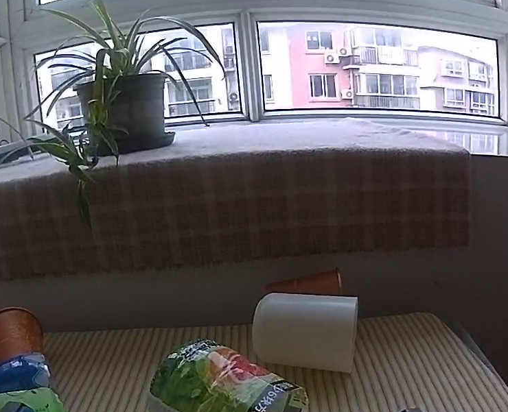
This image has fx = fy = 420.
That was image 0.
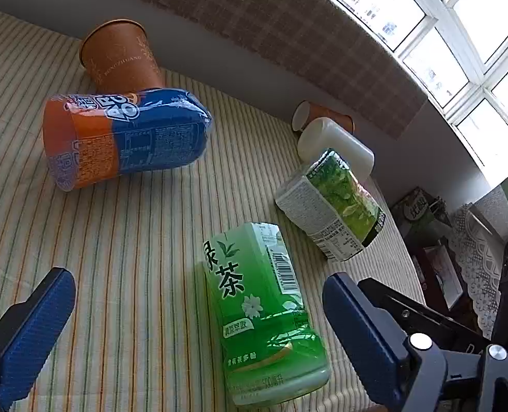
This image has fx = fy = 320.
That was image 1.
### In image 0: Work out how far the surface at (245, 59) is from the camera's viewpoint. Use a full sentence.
The camera sees the surface at (245, 59) at a depth of 119.4 cm.

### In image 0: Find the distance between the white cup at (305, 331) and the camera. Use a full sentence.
From where the picture was taken, the white cup at (305, 331) is about 37.2 cm away.

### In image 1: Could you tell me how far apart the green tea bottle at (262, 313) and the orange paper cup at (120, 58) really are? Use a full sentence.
A straight line from the green tea bottle at (262, 313) to the orange paper cup at (120, 58) would be 22.8 cm long.

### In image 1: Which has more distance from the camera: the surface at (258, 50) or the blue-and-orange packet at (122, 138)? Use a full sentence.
Of the blue-and-orange packet at (122, 138) and the surface at (258, 50), the one farther from the camera is the surface at (258, 50).

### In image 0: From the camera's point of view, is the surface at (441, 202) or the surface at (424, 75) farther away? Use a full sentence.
Checking the surface at (424, 75) against the surface at (441, 202), the farther from the camera turns out to be the surface at (424, 75).

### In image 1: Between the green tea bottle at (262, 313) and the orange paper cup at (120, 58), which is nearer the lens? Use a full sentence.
Between the green tea bottle at (262, 313) and the orange paper cup at (120, 58), the nearer to the camera turns out to be the green tea bottle.

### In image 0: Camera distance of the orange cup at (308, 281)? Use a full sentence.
The orange cup at (308, 281) appears at a camera distance of 45.4 cm.

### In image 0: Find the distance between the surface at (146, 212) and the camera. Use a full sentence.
The surface at (146, 212) is at a depth of 49.4 cm.

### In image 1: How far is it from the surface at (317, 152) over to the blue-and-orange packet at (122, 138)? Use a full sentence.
The distance of the surface at (317, 152) from the blue-and-orange packet at (122, 138) is about 28.7 cm.

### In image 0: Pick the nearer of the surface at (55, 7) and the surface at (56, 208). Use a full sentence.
Checking the surface at (55, 7) against the surface at (56, 208), the one with less depth is the surface at (56, 208).

